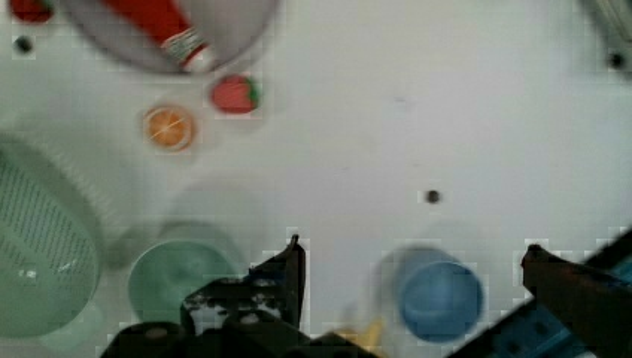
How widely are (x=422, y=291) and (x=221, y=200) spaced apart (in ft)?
0.85

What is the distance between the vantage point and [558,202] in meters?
0.53

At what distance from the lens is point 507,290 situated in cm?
52.4

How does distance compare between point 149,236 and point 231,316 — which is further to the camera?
point 149,236

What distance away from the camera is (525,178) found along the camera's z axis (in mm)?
540

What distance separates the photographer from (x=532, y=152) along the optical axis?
1.781 feet

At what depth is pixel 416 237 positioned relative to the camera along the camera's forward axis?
543mm

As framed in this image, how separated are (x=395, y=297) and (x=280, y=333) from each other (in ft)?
1.52

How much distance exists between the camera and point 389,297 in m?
0.54

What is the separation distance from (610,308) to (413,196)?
42.6 centimetres

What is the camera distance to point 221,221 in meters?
0.55

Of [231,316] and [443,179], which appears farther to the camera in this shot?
[443,179]

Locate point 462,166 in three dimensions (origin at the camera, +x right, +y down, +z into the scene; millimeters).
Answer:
(168, -9, 548)

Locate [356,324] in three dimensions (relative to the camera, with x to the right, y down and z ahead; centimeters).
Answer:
(4.1, 17.5, 53.7)

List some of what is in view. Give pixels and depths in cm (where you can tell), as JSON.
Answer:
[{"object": "mug", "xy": [179, 275]}, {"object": "blue dish", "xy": [438, 294], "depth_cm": 53.2}]

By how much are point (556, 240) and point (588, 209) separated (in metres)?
0.05

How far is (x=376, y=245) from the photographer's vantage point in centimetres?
54.7
